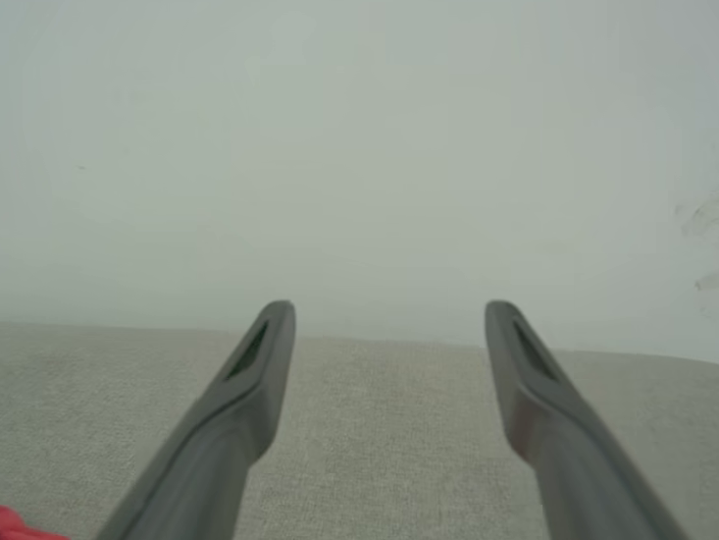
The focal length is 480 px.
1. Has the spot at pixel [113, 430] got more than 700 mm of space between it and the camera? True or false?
False.
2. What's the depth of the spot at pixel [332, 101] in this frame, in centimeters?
I'd estimate 60.1 cm.
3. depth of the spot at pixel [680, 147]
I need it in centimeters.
The spot at pixel [680, 147] sits about 54.5 cm away.
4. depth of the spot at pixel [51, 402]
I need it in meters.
It's about 0.398 m away.
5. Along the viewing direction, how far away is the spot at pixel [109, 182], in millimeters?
692 mm from the camera.
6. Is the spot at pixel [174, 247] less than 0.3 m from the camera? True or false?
False.
